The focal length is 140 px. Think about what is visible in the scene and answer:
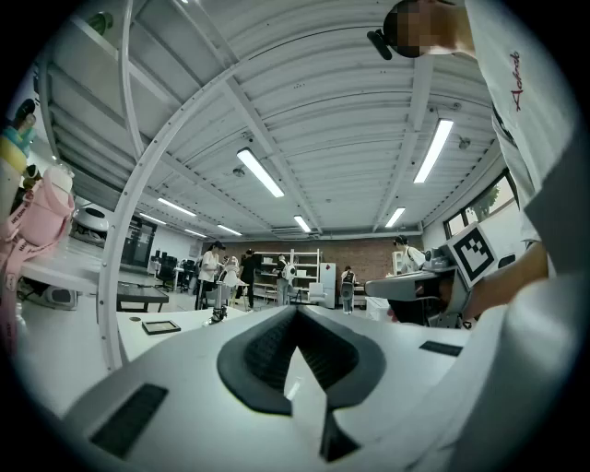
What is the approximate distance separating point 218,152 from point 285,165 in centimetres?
120.2

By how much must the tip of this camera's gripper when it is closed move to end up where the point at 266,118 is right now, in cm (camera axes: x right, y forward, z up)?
(-34.1, 137.9, 156.1)

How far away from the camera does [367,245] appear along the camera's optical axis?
184.51 inches

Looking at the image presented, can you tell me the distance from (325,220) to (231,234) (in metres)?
3.842

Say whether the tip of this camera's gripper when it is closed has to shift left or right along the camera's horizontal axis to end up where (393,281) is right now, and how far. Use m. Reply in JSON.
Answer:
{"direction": "right", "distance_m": 0.130}

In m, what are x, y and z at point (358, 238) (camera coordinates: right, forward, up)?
(2.415, 4.843, -0.156)

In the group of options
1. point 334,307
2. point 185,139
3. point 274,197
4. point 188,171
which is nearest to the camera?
point 185,139

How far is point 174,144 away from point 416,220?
6.875m

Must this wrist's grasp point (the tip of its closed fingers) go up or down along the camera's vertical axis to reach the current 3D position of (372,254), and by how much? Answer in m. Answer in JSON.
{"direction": "down", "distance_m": 0.691}

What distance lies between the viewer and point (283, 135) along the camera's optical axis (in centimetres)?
175.4

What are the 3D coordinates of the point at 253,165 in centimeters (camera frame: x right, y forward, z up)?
(-56.4, 187.9, 100.6)

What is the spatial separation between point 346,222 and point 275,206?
2.449 metres

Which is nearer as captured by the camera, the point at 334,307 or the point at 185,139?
the point at 185,139

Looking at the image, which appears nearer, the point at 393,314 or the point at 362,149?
the point at 393,314

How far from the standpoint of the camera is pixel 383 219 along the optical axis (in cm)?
411.3

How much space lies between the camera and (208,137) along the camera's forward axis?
1.720 m

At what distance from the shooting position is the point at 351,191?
9.544 feet

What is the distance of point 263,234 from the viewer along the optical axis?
566.0 cm

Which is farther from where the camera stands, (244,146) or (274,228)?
(274,228)

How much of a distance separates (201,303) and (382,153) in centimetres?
396.1

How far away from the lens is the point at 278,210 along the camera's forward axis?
4129 mm

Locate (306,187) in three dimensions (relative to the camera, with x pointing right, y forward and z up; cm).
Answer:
(30.3, 292.6, 101.2)

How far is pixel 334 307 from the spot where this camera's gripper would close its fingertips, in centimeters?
480.3

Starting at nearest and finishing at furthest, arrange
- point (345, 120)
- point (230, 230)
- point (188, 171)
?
point (345, 120)
point (188, 171)
point (230, 230)

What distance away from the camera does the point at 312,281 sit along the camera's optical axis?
4.733 meters

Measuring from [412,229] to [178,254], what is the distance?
8.947m

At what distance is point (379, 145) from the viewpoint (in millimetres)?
1683
